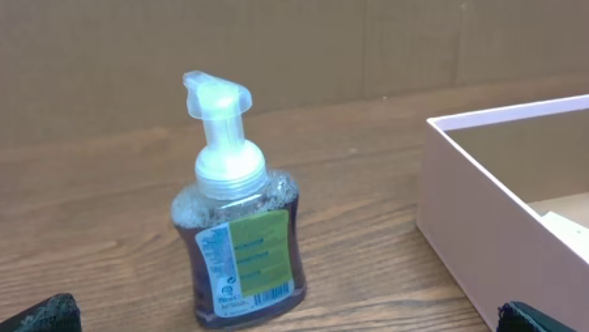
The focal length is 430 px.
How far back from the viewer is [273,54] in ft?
1.923

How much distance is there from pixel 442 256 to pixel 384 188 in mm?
110

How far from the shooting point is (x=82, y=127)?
0.589 meters

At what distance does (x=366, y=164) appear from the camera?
18.85 inches

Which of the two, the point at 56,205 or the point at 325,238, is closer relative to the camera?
the point at 325,238

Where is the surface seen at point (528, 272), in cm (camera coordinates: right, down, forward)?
(12.9, 5.9, 23.2)

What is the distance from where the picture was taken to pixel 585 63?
0.681 meters

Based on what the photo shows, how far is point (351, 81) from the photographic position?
2.056ft

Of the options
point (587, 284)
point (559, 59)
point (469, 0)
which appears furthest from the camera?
point (559, 59)

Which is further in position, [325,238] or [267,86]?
[267,86]

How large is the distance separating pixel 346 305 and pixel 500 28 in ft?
1.689

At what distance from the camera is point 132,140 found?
575 millimetres

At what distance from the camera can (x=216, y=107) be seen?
23.2 centimetres

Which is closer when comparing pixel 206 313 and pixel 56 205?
pixel 206 313

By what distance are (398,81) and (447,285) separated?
0.391 metres

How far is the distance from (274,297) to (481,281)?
0.140 metres

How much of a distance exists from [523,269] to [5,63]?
1.986 feet

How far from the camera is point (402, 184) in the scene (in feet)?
1.434

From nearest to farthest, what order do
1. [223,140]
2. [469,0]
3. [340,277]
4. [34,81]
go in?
1. [223,140]
2. [340,277]
3. [34,81]
4. [469,0]

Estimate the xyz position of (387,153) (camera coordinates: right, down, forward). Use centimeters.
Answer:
(10.8, -1.4, 49.6)

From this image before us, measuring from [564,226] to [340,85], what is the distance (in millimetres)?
373

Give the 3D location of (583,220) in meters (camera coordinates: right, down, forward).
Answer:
(0.252, 0.047, 0.369)

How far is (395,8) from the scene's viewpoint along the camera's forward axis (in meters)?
0.584
